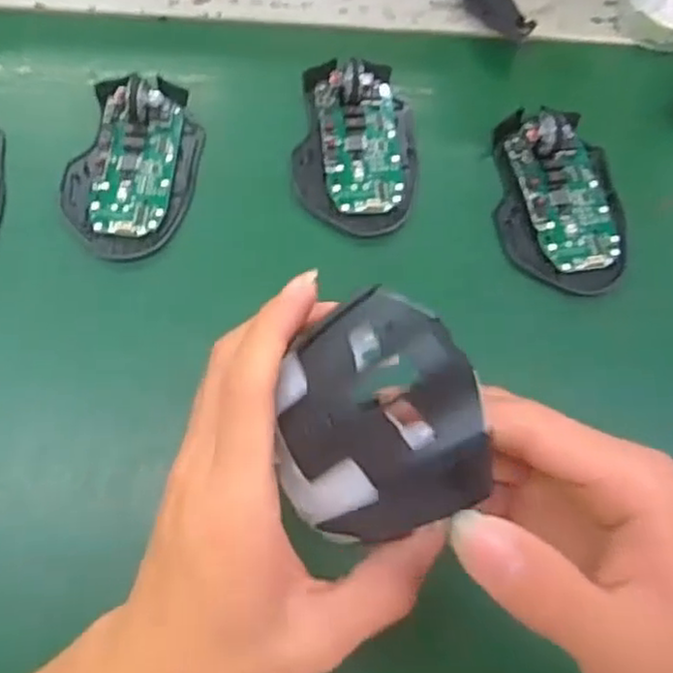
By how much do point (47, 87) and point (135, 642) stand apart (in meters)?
0.33

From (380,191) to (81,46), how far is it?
244 mm

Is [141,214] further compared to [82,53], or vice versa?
[82,53]

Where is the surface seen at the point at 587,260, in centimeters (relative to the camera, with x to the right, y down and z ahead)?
(14.0, -4.5, 40.6)

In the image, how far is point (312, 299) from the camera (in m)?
0.24

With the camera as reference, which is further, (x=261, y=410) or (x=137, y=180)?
(x=137, y=180)

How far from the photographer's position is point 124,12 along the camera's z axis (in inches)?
16.88

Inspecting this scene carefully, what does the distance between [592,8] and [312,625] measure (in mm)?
435

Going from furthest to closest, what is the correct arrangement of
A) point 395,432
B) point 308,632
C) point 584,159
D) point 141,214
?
point 584,159 > point 141,214 > point 308,632 > point 395,432

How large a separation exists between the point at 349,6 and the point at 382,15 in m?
0.02

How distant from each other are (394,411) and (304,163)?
0.23 metres

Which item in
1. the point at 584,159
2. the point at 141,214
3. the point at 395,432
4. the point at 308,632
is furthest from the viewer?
the point at 584,159

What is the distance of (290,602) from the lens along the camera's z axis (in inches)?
9.40

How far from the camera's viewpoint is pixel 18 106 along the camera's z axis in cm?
39.9

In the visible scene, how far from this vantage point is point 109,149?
38.9 centimetres

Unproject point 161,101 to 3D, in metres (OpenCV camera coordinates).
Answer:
(-0.107, -0.144, 0.399)

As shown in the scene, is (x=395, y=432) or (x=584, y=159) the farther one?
(x=584, y=159)

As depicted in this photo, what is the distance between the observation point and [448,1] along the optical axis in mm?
459

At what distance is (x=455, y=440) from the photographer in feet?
0.69

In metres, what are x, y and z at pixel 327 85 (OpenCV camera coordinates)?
(-0.006, -0.155, 0.410)

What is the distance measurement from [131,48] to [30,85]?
3.63 inches

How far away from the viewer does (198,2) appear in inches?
17.14

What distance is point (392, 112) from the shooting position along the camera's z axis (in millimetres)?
422
